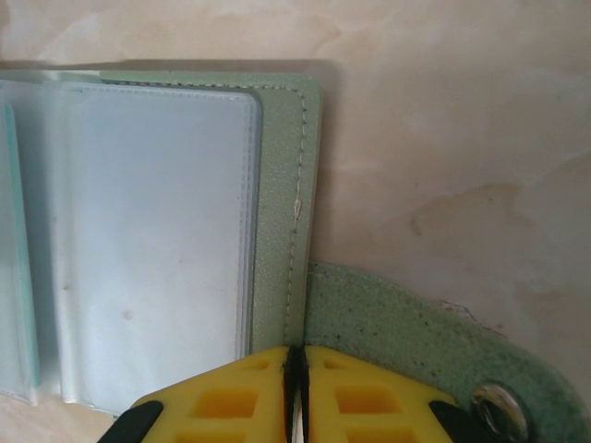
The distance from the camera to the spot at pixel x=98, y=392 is 0.112 metres.
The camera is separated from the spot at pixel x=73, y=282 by 0.105 metres.
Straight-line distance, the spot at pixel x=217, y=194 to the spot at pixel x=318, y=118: 0.030 metres.
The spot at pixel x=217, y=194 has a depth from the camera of 0.087 metres.
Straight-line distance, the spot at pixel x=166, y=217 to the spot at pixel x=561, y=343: 0.093 metres.
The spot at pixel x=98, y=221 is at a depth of 0.099 metres.
